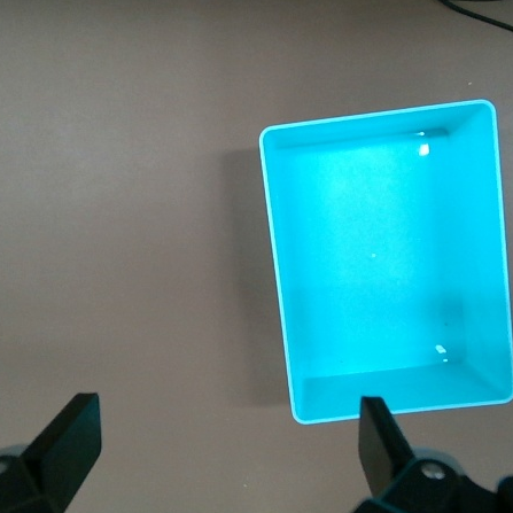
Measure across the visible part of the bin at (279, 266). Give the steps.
Real span ≈ 31.8 cm
Opposite edges: (375, 113), (407, 412)
Span in the image = sqrt((407 - 375)^2 + (412 - 113)^2) = 301 px
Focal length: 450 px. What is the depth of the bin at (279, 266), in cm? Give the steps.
Depth = focal length * real span / span in the image = 450 * 31.8 / 301 = 47.5 cm
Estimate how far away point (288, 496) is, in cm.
59.7
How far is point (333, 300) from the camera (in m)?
0.567
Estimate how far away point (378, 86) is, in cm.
54.2
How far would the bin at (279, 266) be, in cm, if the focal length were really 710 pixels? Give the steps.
Depth = focal length * real span / span in the image = 710 * 31.8 / 301 = 75.0 cm
